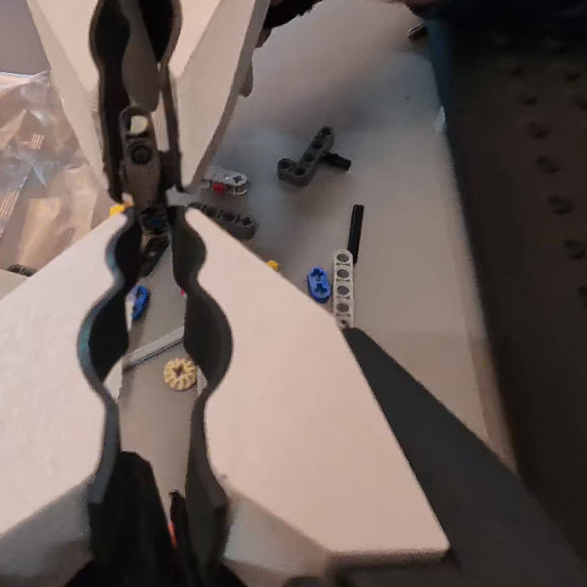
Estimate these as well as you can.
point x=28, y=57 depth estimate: 13 in
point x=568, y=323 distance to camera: 9 in
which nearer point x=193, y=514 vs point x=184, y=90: Point x=184, y=90
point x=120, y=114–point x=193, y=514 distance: 5 in
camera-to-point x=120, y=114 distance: 5 in
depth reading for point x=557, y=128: 11 in
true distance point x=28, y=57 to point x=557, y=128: 11 in
